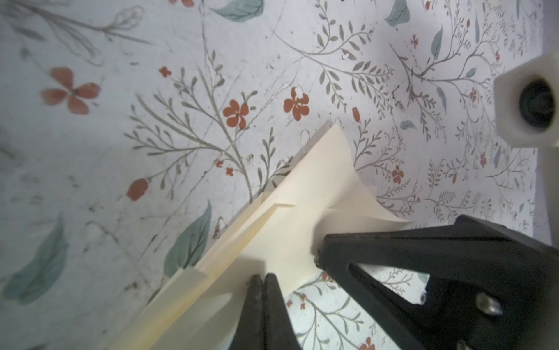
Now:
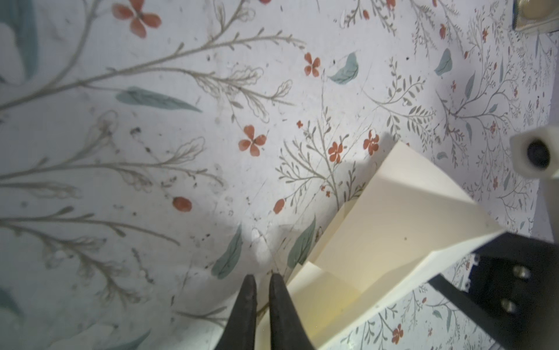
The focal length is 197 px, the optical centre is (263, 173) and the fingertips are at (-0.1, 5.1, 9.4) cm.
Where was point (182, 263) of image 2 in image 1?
out of view
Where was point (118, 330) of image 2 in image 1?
out of view
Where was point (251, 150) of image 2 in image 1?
[71, 105]
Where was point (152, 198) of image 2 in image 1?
out of view
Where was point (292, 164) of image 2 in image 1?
[157, 128]
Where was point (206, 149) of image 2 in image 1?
out of view
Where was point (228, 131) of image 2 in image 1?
[17, 73]
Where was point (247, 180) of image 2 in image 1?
[66, 150]
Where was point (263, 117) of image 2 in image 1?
[90, 57]
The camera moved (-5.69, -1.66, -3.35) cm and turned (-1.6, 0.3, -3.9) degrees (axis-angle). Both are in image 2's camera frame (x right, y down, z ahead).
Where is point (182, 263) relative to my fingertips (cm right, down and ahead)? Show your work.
Match in image 1: out of view, so can't triangulate
Depth by eye ≈ 8.7 cm
Right of the camera ≈ -3.6 cm
Down from the camera ≈ 3.8 cm
From the fingertips = (right, down, depth) − fingertips = (-3.6, 3.8, 8.7) − (-0.1, 5.1, 9.4) = (-3.5, -1.3, -0.7) cm
Between the fingers? maybe
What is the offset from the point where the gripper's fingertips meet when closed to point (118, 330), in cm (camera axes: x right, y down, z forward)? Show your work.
Match in image 1: out of view, so can't triangulate
Depth by eye ≈ 7.8 cm
Right of the camera ≈ -5.8 cm
Down from the camera ≈ 5.9 cm
From the fingertips = (right, down, depth) − fingertips = (-5.8, 5.9, 7.8) − (-0.1, 5.1, 9.4) = (-5.7, 0.8, -1.6) cm
Between the fingers? no
